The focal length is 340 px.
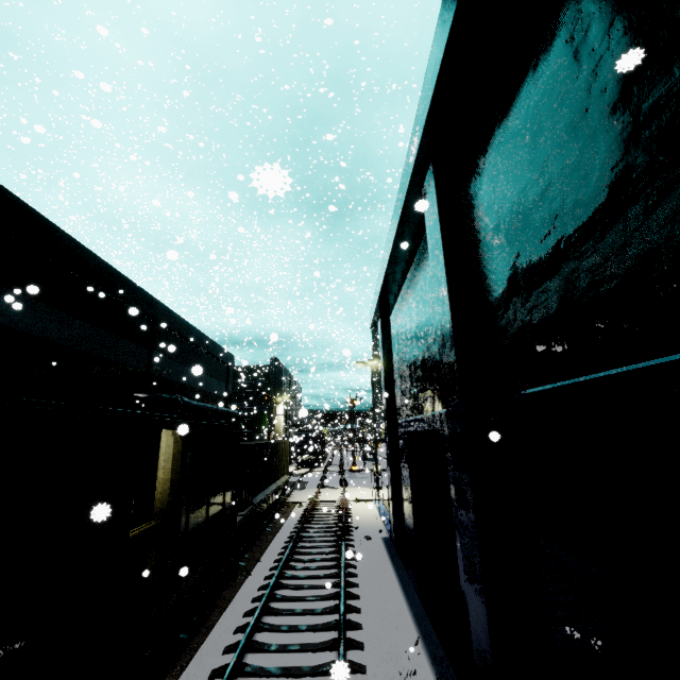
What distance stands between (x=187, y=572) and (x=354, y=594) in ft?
15.7

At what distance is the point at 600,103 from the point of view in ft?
10.6

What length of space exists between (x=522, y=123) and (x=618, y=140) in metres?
1.92

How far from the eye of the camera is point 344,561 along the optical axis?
11906 millimetres

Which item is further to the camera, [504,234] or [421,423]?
[421,423]

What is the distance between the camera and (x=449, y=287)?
249 inches

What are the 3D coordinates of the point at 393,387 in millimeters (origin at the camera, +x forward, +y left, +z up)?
(15820, -2497, -2200)

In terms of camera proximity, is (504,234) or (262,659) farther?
(262,659)

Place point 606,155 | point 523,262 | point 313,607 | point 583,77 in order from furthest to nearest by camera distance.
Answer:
1. point 313,607
2. point 523,262
3. point 583,77
4. point 606,155

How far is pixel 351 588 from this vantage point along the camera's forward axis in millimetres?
10156

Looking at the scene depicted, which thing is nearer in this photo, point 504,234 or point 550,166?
point 550,166

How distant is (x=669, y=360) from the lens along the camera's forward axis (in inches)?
104

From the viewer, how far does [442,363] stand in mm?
6797

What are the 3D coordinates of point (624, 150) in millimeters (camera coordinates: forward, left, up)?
(2992, -2501, 1669)

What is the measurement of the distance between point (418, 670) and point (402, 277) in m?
10.6

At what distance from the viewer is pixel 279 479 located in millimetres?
22219

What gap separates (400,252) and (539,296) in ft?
22.4

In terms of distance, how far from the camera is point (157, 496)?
1216cm

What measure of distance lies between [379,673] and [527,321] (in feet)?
23.6

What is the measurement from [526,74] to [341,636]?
1042cm

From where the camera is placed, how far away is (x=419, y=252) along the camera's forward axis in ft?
34.5

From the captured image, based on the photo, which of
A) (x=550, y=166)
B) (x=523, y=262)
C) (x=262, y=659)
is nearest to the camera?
(x=550, y=166)

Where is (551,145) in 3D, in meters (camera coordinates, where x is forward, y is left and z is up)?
(3.98, -2.48, 2.28)
